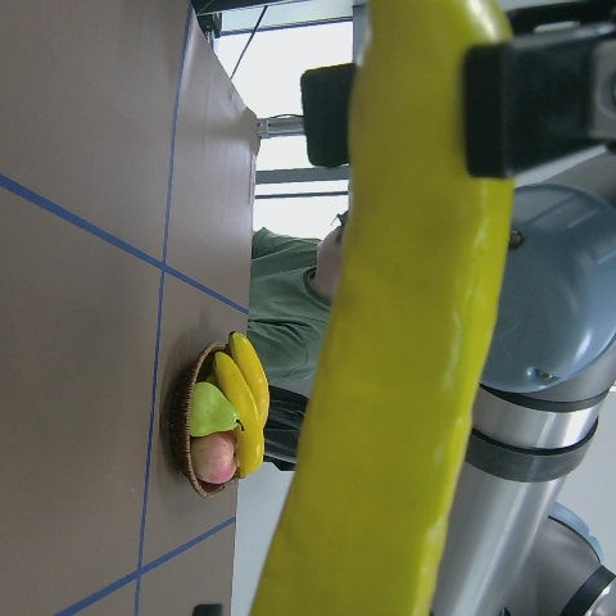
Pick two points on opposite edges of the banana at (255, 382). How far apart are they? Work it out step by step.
Physical size ≈ 13.2 cm
Endpoints: (235, 332), (267, 410)
Size in pixels = √((267 − 235)² + (410 − 332)²) = 84 px
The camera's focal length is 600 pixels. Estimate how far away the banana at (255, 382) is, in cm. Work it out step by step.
Distance = focal length × physical size ÷ size in pixels = 600 × 13.2 ÷ 84 = 94.3 cm
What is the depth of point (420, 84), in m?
0.116
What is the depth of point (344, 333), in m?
0.143
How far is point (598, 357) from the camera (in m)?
0.243
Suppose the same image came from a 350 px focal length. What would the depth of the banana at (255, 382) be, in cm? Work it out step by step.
Distance = focal length × physical size ÷ size in pixels = 350 × 13.2 ÷ 84 = 55.0 cm
